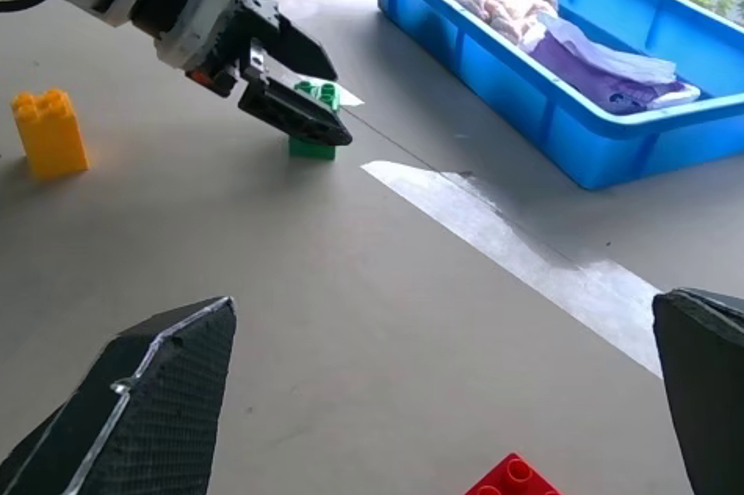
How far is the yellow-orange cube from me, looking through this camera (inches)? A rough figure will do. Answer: approx. 13in
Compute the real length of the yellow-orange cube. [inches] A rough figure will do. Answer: approx. 2in
